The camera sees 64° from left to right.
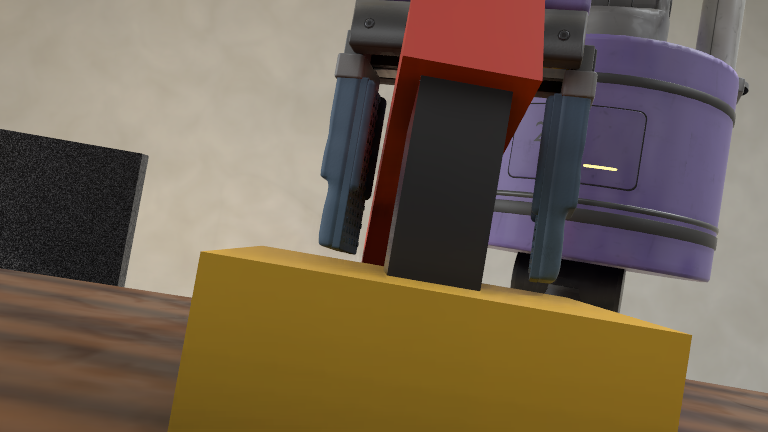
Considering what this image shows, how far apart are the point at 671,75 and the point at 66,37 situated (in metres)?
4.843

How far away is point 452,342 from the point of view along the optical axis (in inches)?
6.32

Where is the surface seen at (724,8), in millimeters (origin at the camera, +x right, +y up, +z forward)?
(450, 274, 819)

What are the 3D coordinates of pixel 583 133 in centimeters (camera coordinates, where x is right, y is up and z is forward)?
(7.8, 3.2, 24.3)

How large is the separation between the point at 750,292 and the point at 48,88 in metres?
5.461

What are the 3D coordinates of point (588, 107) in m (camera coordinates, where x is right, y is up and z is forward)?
(0.081, 0.043, 0.244)

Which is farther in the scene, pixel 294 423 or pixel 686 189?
pixel 686 189

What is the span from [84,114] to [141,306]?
4.751m

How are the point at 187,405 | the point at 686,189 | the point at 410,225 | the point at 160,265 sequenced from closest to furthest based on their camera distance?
the point at 187,405 < the point at 410,225 < the point at 686,189 < the point at 160,265

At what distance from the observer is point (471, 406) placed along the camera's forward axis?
160mm

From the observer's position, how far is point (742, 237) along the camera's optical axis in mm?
4713

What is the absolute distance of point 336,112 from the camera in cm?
26.6

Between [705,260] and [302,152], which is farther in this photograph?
[302,152]

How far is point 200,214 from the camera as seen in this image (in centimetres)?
456.6

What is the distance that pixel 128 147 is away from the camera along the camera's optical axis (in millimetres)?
4563

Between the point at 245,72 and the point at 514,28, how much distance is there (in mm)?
4651

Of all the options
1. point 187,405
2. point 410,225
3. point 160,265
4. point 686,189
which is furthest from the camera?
point 160,265

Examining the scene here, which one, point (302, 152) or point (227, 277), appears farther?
point (302, 152)

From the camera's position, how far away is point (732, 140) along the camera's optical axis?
4.735 metres

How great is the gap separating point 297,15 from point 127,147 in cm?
159.3

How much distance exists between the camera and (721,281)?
4.696 meters

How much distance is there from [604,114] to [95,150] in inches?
55.27

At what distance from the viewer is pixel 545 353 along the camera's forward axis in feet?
0.529
